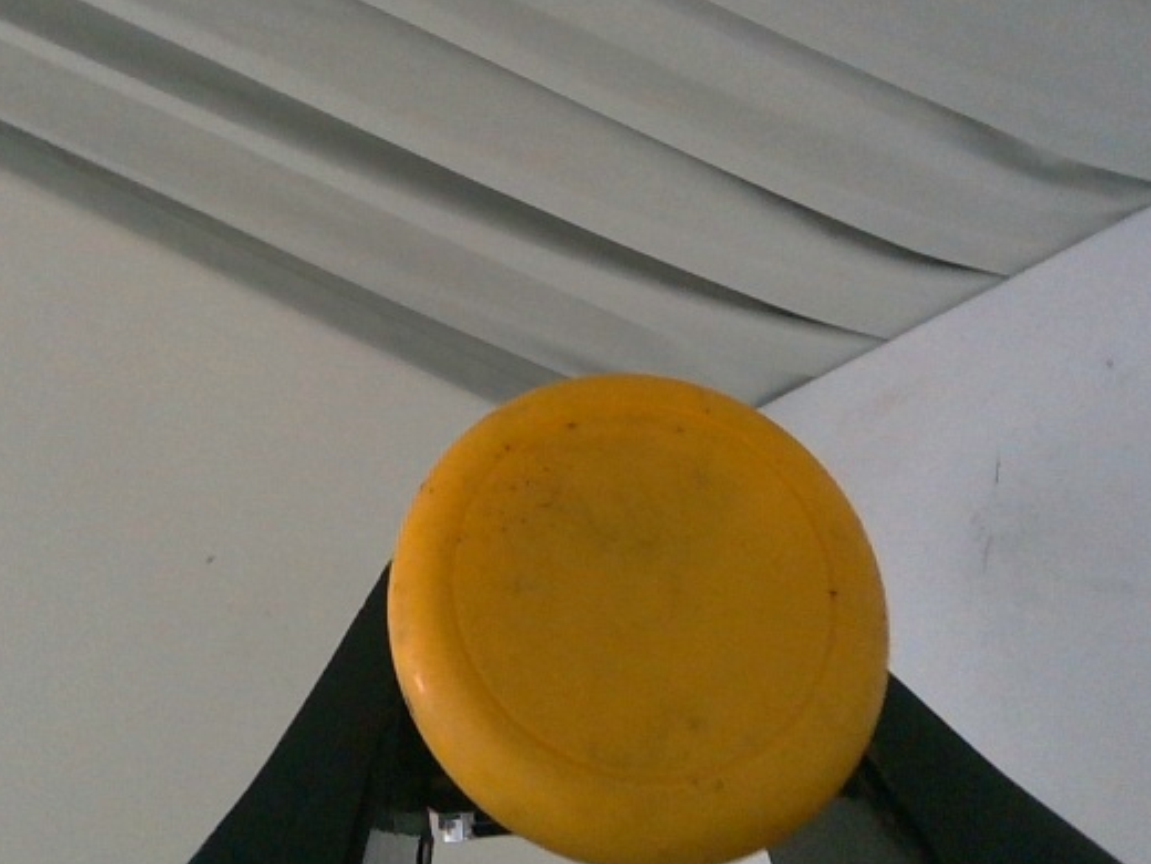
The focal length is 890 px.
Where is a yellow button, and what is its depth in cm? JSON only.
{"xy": [638, 619], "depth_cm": 6.5}
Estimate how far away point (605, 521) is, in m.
0.067
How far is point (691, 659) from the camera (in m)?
0.063
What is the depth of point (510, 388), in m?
0.907
